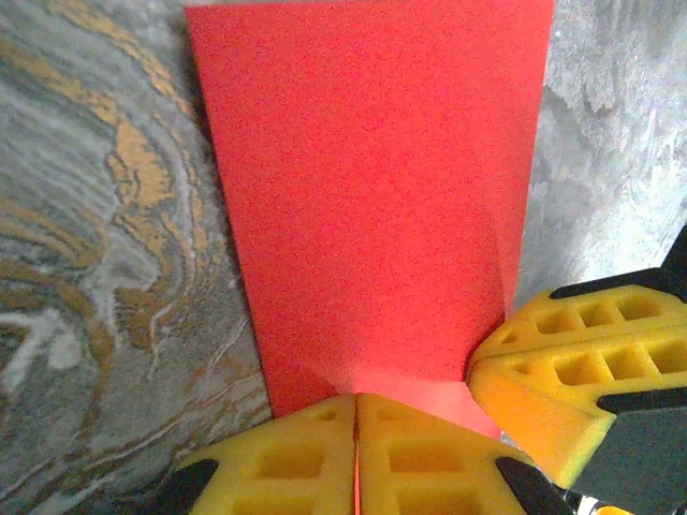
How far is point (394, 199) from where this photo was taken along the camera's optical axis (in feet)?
0.282

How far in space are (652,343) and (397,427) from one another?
8.4 centimetres

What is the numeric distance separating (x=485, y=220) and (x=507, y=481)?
0.075 m

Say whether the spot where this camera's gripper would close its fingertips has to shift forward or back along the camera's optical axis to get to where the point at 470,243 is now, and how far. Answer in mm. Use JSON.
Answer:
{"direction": "forward", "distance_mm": 22}

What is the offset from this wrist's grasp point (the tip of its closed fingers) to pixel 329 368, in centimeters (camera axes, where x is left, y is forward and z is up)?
(0.5, -0.8, 1.3)

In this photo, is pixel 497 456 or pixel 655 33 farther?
pixel 655 33

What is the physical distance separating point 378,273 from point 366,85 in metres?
0.037

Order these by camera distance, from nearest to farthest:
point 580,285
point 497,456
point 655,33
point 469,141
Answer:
point 497,456 → point 469,141 → point 580,285 → point 655,33

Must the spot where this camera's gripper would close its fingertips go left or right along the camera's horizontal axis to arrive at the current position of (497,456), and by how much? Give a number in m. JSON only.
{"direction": "right", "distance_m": 0.021}

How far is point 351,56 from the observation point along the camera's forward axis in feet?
0.225

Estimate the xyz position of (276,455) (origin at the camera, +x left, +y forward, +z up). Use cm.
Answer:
(1.2, 7.0, -3.3)

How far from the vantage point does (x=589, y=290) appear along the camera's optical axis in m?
0.138

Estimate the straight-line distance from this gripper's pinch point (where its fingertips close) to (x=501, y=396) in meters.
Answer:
0.053

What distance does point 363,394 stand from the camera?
0.284ft

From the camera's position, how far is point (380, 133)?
3.07 inches

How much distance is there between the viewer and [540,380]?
0.377 ft

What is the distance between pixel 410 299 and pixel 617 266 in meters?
0.230

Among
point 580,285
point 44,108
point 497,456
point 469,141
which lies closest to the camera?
point 44,108

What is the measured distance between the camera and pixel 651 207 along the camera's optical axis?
294mm

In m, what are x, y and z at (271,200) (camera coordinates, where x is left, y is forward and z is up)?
(0.012, 0.063, 0.009)

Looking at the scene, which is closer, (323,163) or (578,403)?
(323,163)

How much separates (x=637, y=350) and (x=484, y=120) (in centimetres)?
7.4

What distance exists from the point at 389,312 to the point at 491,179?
4.8 cm

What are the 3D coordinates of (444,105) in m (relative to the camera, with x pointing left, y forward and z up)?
(-0.021, 0.090, 0.033)

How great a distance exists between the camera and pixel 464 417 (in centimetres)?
14.3

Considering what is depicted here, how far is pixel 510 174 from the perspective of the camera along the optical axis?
0.120m

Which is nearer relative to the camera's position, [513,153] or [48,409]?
[48,409]
